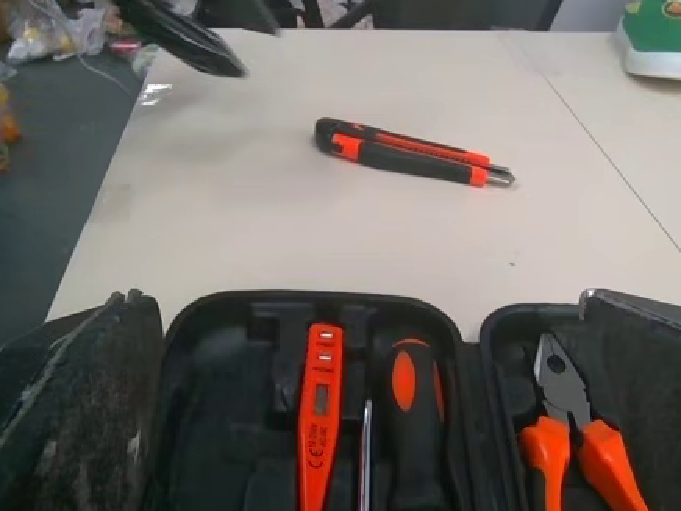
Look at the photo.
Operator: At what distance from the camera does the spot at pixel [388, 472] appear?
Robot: The depth is 24.9 cm.
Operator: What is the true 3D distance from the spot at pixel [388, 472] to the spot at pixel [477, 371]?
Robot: Roughly 6.5 cm in a straight line.
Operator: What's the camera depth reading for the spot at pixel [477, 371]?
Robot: Around 28.3 cm.
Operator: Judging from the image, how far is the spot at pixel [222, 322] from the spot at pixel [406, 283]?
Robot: Straight line: 11.4 cm.
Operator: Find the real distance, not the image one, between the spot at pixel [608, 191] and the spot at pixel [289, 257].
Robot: My estimate is 24.2 cm.
